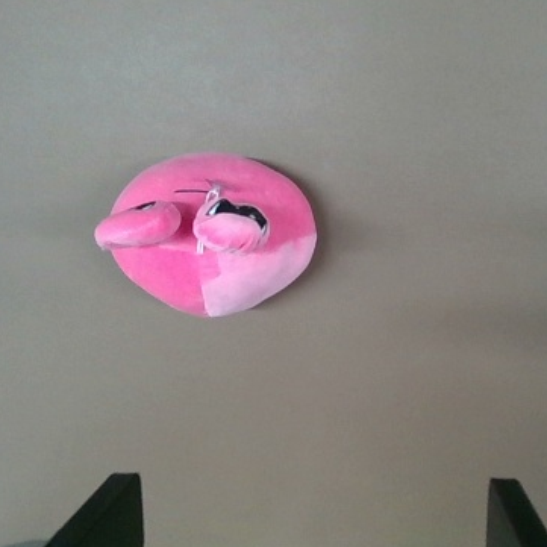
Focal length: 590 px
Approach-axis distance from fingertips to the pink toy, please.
270 millimetres

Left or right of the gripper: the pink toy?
Left

